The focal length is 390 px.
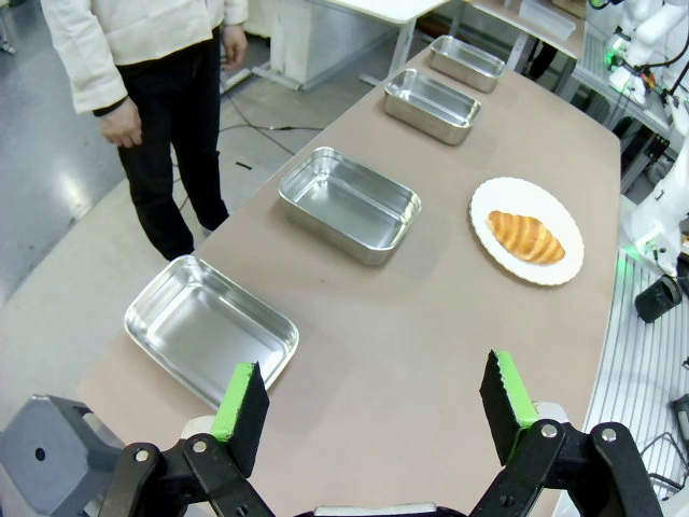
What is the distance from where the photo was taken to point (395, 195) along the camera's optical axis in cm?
56.9

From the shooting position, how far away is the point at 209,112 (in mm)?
1009

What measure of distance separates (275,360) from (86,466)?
62.7 centimetres

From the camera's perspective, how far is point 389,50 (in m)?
2.608

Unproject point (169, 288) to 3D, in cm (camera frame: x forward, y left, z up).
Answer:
(45.3, 21.7, -3.0)

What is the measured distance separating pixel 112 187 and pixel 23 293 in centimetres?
67.5

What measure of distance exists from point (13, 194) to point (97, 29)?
1.689 meters

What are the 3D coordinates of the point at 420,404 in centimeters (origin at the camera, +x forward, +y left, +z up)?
(44.8, -9.2, -17.0)

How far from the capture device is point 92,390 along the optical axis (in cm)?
39.0

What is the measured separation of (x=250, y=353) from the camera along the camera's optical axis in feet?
1.494

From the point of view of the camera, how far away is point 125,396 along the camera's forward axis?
39.6 centimetres

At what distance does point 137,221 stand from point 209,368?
1420mm

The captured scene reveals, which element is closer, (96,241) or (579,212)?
(579,212)

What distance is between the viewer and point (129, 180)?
1.018 metres

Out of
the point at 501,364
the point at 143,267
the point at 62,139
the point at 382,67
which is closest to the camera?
the point at 501,364

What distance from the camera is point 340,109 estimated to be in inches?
84.26

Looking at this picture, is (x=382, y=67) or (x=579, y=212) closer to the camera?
(x=579, y=212)
